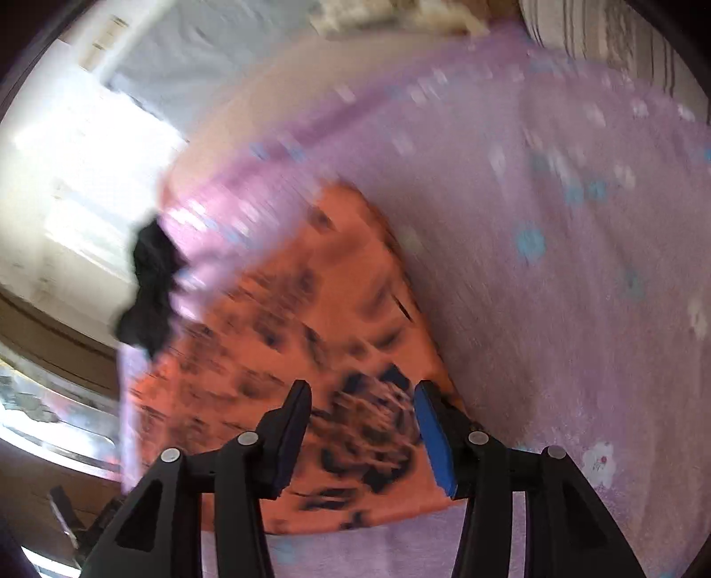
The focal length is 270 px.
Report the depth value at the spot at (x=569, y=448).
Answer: roughly 9.7 cm
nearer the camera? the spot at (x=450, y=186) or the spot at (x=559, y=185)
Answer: the spot at (x=559, y=185)
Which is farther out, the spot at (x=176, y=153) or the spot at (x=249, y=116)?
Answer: the spot at (x=176, y=153)
